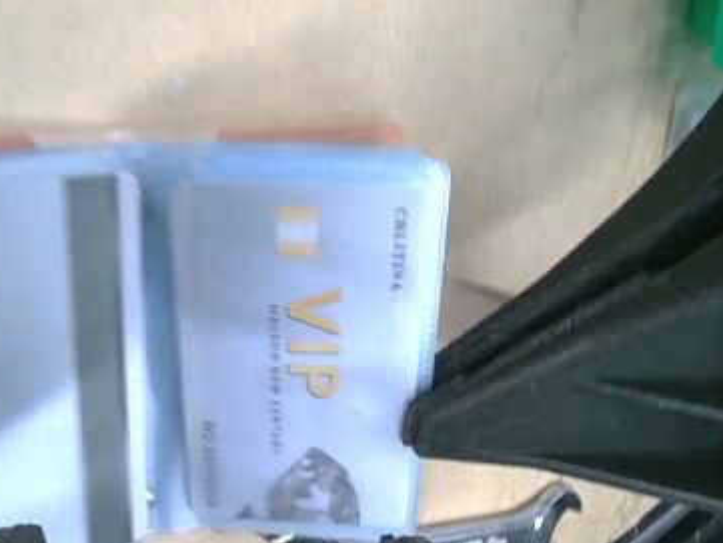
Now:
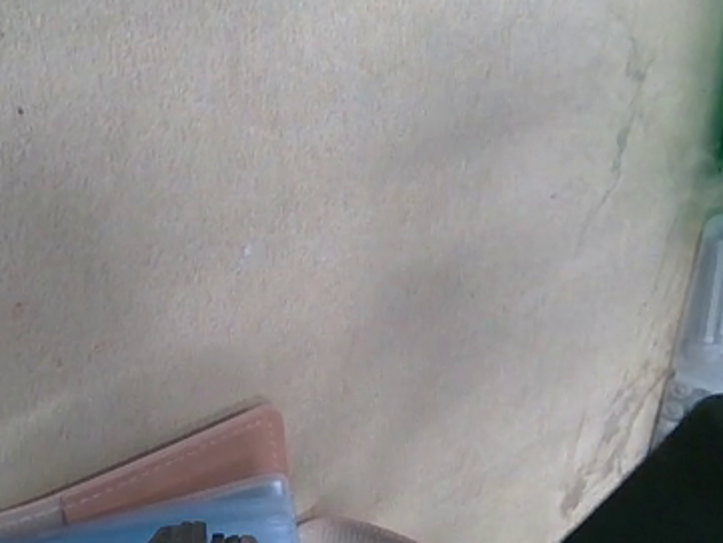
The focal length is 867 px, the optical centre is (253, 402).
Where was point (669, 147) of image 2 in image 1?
[632, 6]
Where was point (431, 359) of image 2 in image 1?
hidden
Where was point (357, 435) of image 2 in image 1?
hidden
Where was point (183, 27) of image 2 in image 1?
out of view
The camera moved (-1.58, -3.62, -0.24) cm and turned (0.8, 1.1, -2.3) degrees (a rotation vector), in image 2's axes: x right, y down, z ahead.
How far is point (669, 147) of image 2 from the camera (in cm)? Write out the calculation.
Same point in image 1: (632, 6)
Lens distortion: small
With the camera's turn undone = (632, 6) rotated by (-0.8, -1.1, 2.3) degrees = (625, 39)
Shift in y = 39 - 147 = -108 px
Pixels from centre = 39 - 402 = -363 px
Depth = (focal length × move down - pixels from centre × move ahead) / shift = (867 × (-3.62) - (-363) × (-0.24)) / (-108) = (-3138.54 - 87.12) / (-108) = -3225.66 / (-108) = 29.9 cm
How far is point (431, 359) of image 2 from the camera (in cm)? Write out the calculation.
Same point in image 1: hidden, so can't triangulate
Depth ≈ 25.0 cm
